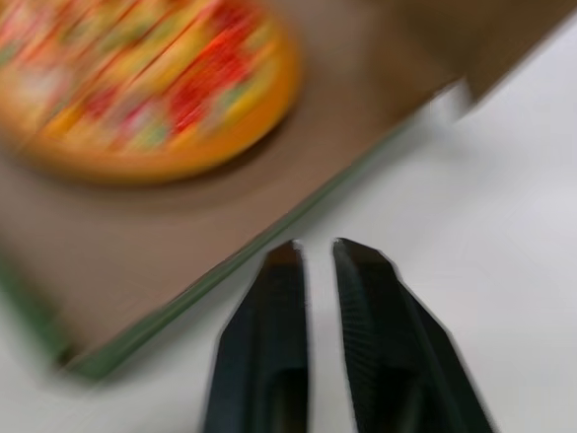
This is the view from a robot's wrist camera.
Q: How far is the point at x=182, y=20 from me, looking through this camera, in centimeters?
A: 21.1 centimeters.
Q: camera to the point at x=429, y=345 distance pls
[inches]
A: 2.5 inches.
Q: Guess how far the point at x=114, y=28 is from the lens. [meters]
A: 0.203 meters.
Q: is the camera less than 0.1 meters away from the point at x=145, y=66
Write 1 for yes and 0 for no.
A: 0
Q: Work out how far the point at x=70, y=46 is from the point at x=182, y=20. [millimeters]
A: 60 millimeters.
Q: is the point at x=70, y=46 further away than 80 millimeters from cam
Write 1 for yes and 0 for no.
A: 1
